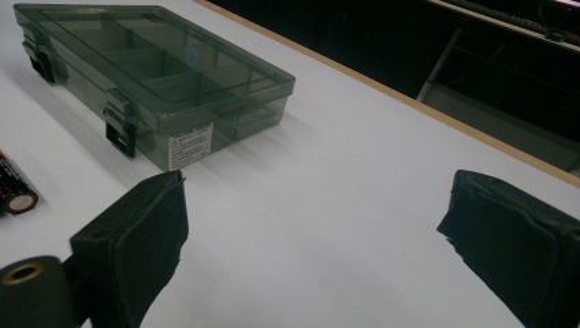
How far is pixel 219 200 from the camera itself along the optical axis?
0.194m

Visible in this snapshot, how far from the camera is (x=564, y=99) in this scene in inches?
54.92

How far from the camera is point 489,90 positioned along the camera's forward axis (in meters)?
1.554

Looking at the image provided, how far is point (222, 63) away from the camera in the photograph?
11.95 inches

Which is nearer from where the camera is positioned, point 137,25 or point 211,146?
point 211,146

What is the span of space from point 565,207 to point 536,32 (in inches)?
40.65

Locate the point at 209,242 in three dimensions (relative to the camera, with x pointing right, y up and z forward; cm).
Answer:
(-4.5, -4.4, 16.7)

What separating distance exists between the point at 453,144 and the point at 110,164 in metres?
0.347

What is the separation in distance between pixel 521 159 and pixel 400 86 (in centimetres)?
177.0

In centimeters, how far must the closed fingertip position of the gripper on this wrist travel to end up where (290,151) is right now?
14.6

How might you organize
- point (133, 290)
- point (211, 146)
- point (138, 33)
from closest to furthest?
point (133, 290) → point (211, 146) → point (138, 33)

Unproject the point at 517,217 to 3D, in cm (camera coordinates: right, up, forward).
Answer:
(5.2, -1.2, 6.8)

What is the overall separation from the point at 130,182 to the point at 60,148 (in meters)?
0.056

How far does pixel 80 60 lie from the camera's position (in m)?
0.202

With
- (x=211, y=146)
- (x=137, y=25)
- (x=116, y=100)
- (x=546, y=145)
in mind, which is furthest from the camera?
(x=546, y=145)

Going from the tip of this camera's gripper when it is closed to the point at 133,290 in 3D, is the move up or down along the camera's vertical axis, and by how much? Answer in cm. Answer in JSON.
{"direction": "down", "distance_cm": 2.0}

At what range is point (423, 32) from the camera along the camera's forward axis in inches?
71.58

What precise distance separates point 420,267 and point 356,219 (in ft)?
0.165

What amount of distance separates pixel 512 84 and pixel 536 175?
4.912ft

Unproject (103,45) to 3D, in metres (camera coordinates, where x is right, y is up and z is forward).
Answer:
(-0.162, 0.103, 0.257)

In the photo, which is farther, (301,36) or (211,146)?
(301,36)

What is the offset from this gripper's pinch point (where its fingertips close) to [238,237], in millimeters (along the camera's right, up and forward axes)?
(-39, -37, 62)

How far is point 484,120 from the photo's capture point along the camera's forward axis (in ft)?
4.972

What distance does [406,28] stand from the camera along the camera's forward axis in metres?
1.854

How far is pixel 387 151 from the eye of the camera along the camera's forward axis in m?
0.297

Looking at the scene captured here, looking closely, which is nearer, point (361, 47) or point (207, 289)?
point (207, 289)

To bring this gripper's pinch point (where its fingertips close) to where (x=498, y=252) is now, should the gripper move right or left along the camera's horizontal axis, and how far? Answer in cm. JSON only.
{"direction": "right", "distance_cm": 4.2}
